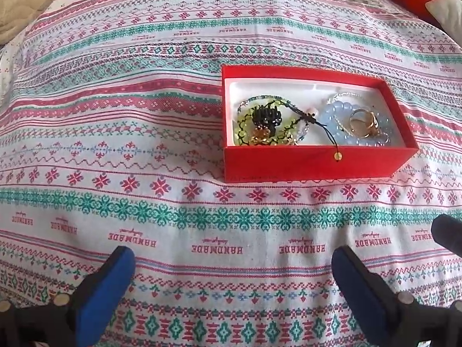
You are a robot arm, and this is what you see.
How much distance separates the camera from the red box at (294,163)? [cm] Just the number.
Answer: 18.3
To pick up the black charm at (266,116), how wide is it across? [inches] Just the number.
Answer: 0.9
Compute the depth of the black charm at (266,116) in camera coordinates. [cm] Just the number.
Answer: 18.2
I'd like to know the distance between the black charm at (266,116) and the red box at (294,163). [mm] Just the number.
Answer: 43
